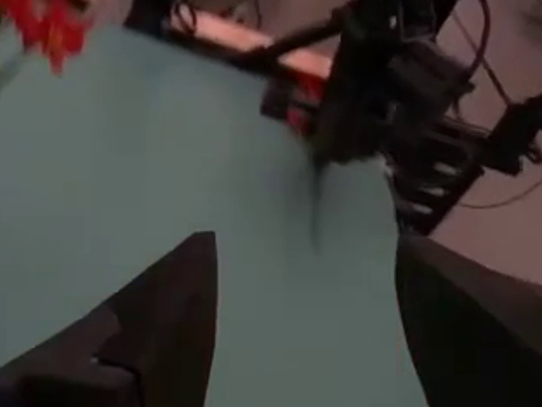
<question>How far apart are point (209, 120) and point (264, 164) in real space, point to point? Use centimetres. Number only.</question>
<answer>9.3</answer>
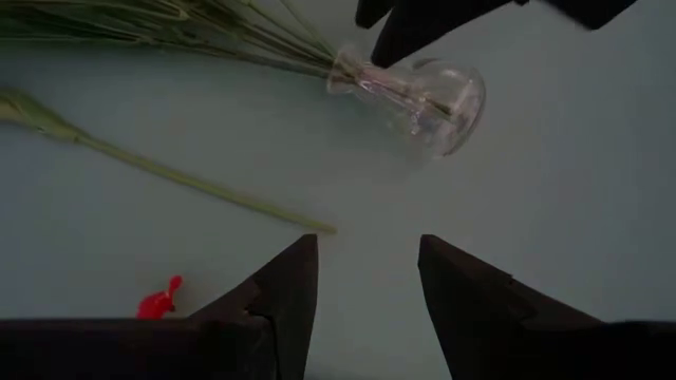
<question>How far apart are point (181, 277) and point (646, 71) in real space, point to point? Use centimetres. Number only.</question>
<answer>46.8</answer>
